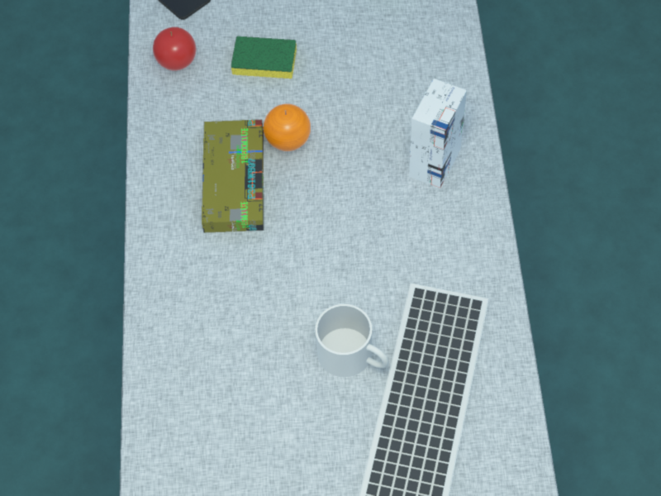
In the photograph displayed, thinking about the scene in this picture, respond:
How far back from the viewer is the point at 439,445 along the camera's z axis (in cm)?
191.7

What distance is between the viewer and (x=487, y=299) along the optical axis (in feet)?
6.703

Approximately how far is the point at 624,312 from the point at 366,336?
113.1 centimetres

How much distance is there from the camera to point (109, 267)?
3.053 metres

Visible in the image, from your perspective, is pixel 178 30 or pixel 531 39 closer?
pixel 178 30

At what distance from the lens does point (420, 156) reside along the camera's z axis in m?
2.117

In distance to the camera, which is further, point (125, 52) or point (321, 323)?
point (125, 52)

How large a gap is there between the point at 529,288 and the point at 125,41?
128.5cm

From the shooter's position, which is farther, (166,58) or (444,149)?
(166,58)

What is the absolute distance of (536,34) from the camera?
3388 mm

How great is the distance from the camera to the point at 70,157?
3222 mm

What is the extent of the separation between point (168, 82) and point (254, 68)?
161 millimetres

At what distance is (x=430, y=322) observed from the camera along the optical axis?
202.4 centimetres

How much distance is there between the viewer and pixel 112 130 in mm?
3262

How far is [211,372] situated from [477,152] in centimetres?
61.0

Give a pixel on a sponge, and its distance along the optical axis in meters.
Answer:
(263, 57), 2.295 meters

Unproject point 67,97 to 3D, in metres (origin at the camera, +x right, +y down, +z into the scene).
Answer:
(-0.692, -0.394, 3.320)

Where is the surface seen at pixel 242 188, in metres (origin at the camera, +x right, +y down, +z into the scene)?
(-0.149, -0.102, 2.141)
